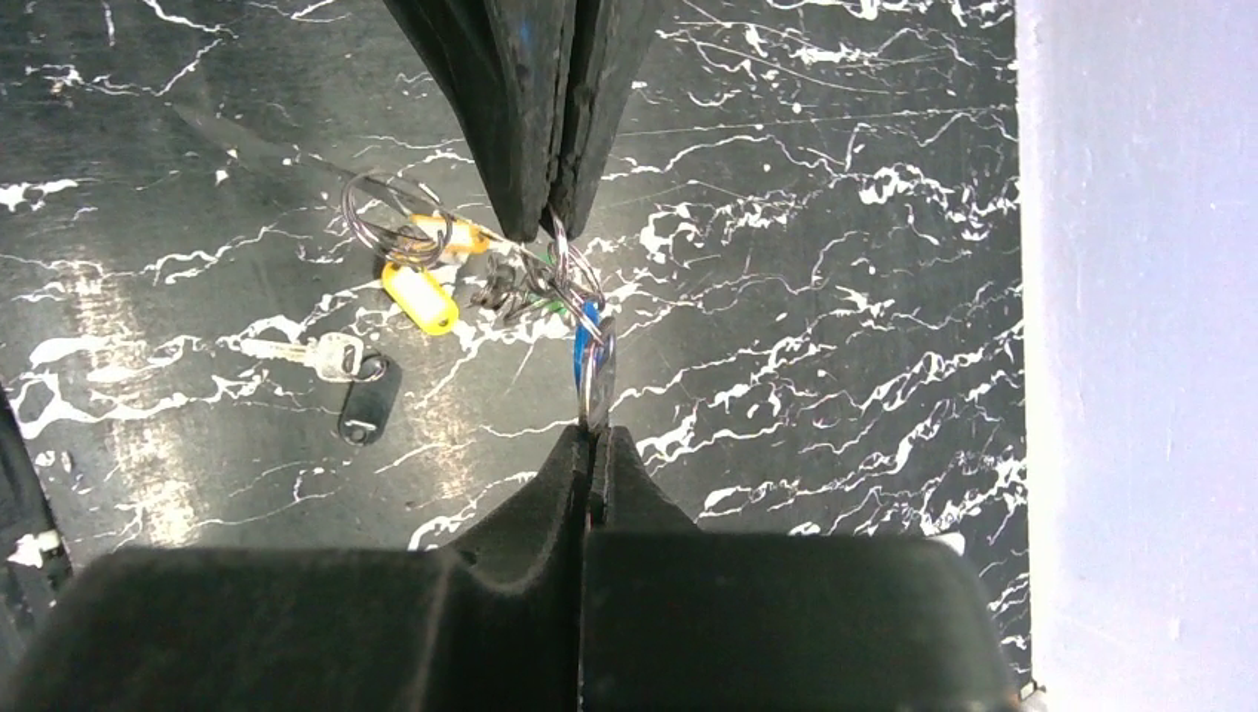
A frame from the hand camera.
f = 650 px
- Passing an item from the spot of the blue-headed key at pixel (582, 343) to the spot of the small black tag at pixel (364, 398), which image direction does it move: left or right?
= left
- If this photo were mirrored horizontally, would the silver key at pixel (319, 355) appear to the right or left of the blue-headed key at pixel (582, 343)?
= right
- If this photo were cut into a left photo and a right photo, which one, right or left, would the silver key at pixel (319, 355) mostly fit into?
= left
